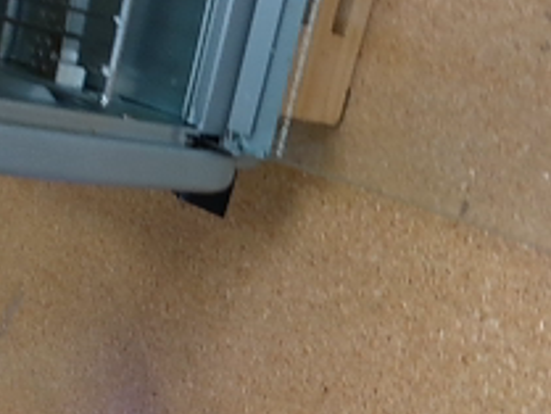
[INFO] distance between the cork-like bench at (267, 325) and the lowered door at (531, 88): 18.8 centimetres
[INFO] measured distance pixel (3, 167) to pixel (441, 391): 20.5 centimetres
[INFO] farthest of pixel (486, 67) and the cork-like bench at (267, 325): the cork-like bench at (267, 325)
